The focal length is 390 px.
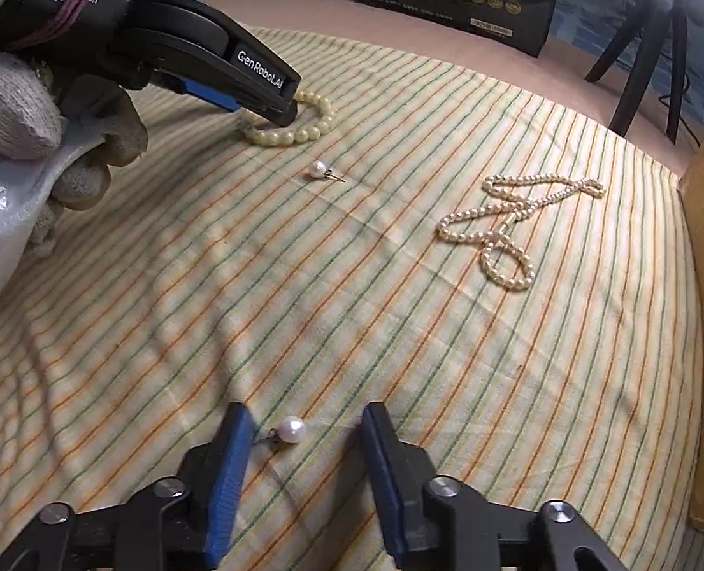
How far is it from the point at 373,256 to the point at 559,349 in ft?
0.278

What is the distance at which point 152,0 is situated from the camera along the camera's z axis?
3.31 inches

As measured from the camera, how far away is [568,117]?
24.9 cm

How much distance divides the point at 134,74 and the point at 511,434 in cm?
17.5

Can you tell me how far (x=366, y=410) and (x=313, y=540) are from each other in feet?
0.144

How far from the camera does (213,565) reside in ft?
0.182

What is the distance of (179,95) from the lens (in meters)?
0.235

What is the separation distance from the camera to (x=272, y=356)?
13.3cm

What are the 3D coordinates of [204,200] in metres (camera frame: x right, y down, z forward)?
(-0.069, -0.041, 0.175)

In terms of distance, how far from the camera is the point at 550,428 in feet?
0.399

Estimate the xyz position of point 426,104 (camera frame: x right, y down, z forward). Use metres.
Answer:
(0.051, -0.119, 0.236)

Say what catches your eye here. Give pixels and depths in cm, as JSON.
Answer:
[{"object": "pearl stud earring", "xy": [290, 431], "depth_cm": 11.4}, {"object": "striped cloth", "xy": [250, 303], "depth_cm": 14.4}]

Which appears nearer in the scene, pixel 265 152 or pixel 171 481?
pixel 171 481

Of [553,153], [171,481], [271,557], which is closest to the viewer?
[171,481]

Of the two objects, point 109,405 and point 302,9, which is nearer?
point 109,405

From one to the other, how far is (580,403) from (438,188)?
11.7 centimetres

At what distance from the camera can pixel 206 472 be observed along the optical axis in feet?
0.250

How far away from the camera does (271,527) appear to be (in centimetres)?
10.0
